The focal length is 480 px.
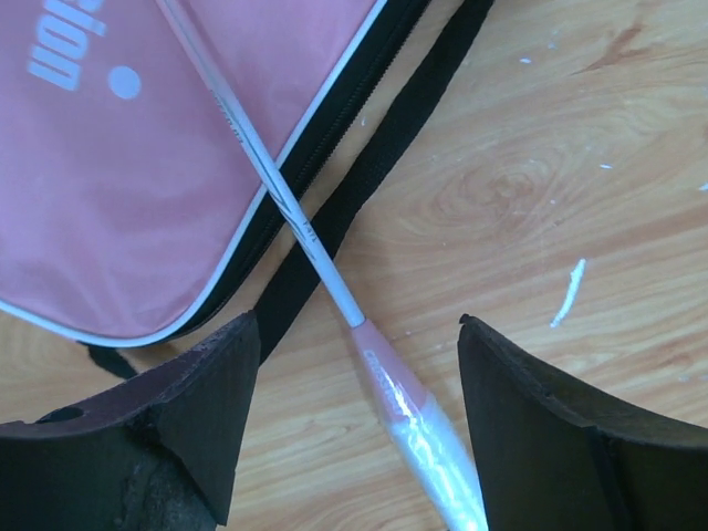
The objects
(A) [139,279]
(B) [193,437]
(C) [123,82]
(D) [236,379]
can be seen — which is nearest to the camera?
(B) [193,437]

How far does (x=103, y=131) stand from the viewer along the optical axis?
0.164 metres

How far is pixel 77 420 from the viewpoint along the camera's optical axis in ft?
0.231

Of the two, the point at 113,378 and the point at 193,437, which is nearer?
the point at 193,437

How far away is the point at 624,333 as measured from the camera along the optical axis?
21.5 cm

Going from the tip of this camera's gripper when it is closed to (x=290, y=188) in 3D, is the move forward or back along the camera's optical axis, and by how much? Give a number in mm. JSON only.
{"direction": "forward", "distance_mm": 28}

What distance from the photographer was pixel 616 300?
210mm

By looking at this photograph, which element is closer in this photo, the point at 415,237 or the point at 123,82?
the point at 123,82

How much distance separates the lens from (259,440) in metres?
0.225

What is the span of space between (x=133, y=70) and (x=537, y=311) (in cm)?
18.3

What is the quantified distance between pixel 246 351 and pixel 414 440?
0.324 ft

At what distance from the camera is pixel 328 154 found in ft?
0.589

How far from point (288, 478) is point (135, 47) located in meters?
0.195

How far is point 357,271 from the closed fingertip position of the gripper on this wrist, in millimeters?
54

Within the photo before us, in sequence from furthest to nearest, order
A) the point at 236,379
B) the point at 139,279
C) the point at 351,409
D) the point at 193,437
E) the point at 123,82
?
the point at 351,409
the point at 139,279
the point at 123,82
the point at 236,379
the point at 193,437

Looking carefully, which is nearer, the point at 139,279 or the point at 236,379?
the point at 236,379

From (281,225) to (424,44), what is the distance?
0.085 metres

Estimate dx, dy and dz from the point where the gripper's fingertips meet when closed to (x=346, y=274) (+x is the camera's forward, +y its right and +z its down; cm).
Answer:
(5.2, -0.4, -1.5)

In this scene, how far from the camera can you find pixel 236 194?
0.570 feet

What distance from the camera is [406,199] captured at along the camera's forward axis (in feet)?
0.631

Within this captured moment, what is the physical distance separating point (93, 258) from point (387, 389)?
0.123 metres

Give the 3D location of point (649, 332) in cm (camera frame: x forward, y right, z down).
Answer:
(21.6, 13.6, 3.1)

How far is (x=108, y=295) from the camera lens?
181mm

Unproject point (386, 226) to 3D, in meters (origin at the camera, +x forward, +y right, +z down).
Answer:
(0.195, 0.013, -0.016)

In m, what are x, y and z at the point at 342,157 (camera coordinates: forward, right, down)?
(0.185, -0.004, -0.042)

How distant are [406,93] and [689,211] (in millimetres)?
131

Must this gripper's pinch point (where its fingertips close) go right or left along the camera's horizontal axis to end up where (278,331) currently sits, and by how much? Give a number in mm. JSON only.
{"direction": "left", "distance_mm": 33}
